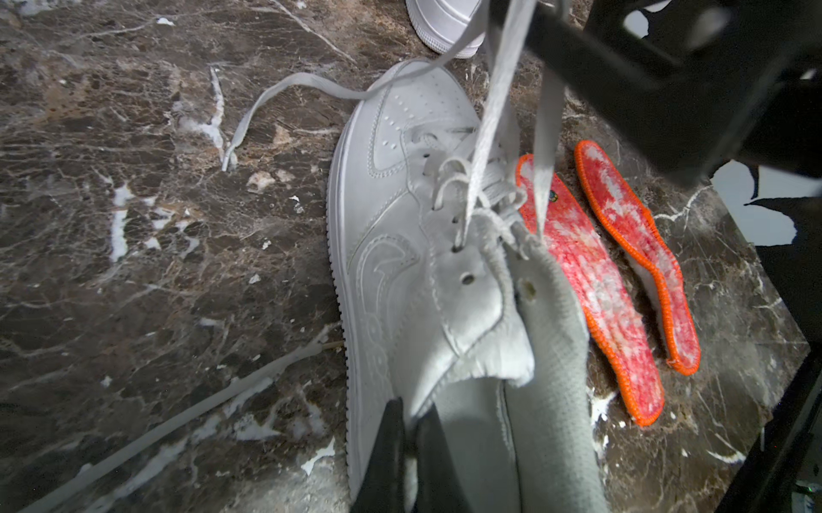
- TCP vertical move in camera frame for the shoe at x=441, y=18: up
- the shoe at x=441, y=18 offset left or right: right 0.034 m
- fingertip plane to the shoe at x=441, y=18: 0.254 m
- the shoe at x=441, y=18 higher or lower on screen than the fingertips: higher
